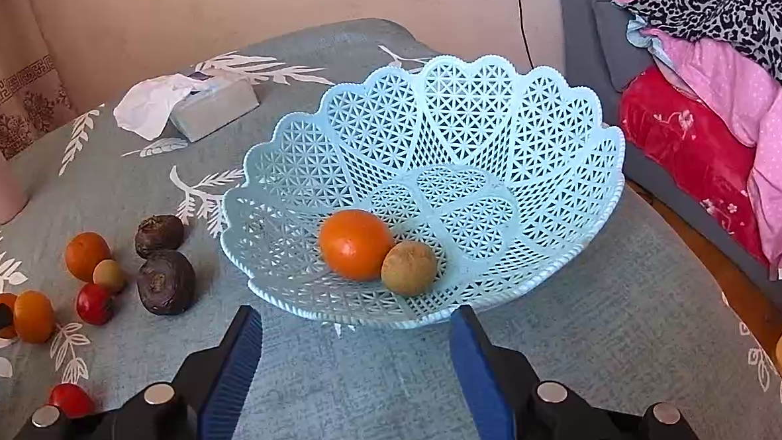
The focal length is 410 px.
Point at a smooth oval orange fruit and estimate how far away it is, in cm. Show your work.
Position in the image: (354, 240)
Edges: (320, 228), (384, 257)
Apparent size = sqrt((384 - 320)**2 + (257 - 228)**2) = 70 px
True size ~ 3.7 cm
Distance from the camera = focal length * true size / apparent size = 410 * 3.7 / 70 = 21.7 cm
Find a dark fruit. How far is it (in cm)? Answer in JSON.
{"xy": [166, 275], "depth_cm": 22.8}
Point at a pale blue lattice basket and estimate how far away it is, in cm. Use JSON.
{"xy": [494, 165], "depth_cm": 25.4}
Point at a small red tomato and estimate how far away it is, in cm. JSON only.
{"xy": [93, 299], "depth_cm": 22.9}
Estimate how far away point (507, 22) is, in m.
1.235
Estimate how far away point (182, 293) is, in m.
0.226
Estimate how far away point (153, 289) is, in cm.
22.6
